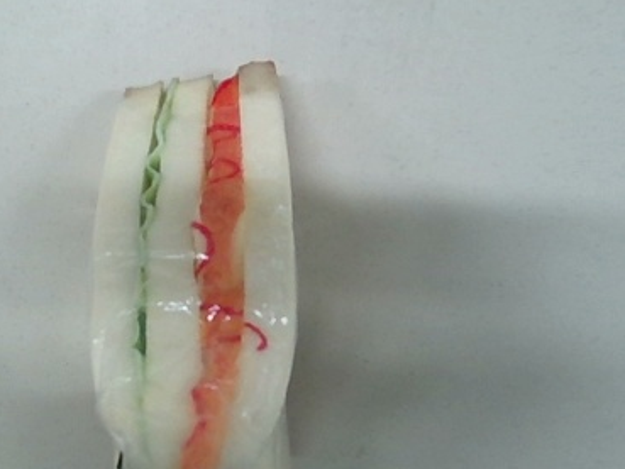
**Depth of the wrapped sandwich located at x=195, y=273 from the viewer, in inches?**
5.7 inches

**In this picture, how far from the camera is the tray located at x=537, y=187, in inches?**
8.7 inches

**which is nearer, the spot at pixel x=553, y=197 or the spot at pixel x=276, y=143**
the spot at pixel x=276, y=143

**If I'm looking through this camera, how far away is the spot at pixel x=344, y=9, in inches?**
8.0 inches

**Range to the spot at pixel x=24, y=281, in inches?**
8.3 inches

**is the spot at pixel x=287, y=420 further away than 18 inches from cam**
no

